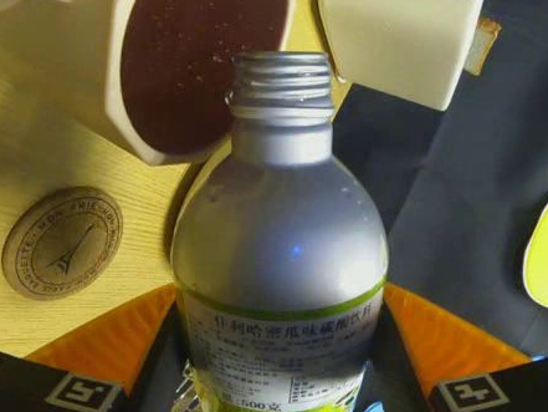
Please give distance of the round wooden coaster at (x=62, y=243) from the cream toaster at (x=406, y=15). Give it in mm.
approximately 340 mm
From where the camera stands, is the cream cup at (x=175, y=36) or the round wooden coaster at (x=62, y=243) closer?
the cream cup
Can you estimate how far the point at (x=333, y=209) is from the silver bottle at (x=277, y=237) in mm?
approximately 16 mm
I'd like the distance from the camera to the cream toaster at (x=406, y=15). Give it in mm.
approximately 312 mm
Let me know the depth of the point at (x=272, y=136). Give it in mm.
approximately 96 mm
